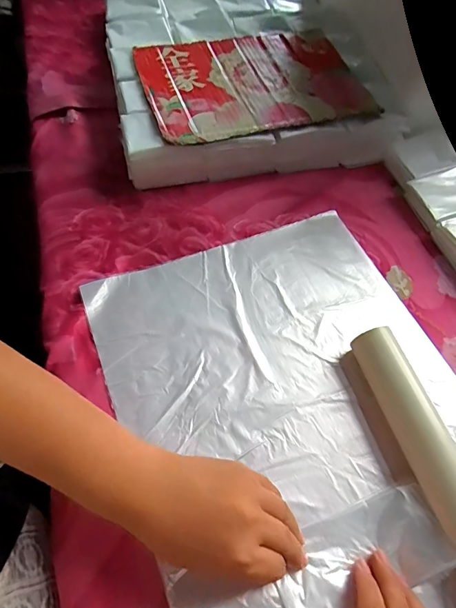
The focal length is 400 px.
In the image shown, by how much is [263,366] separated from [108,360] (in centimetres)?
14.1

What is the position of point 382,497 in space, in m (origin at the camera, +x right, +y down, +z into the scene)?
(0.120, 0.150, 0.310)

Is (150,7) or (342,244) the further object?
(150,7)

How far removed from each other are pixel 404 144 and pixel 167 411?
1.420 feet

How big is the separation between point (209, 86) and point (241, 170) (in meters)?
0.11

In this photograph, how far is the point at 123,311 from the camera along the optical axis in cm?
38.9

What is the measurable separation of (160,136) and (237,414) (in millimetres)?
304

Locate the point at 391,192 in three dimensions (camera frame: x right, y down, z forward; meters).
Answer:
(0.204, -0.139, 0.496)

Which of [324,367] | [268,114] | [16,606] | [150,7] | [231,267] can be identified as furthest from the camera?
[150,7]

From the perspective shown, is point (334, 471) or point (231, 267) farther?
point (231, 267)

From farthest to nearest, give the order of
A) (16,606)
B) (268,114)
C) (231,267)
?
(268,114) > (231,267) > (16,606)

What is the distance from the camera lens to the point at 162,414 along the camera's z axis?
340mm

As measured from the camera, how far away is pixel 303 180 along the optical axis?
479 millimetres

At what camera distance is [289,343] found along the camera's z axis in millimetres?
384

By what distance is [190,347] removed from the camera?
14.70 inches

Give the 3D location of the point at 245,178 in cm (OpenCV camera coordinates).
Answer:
(2.1, -15.2, 48.3)

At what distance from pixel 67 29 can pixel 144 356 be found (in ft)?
1.70

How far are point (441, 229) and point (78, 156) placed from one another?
444 millimetres

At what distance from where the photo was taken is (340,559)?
0.29 metres

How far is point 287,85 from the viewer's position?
0.50 meters

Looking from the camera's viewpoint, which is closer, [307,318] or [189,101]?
[307,318]

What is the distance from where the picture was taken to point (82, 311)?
38.4 cm

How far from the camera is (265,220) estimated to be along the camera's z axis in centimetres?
46.1
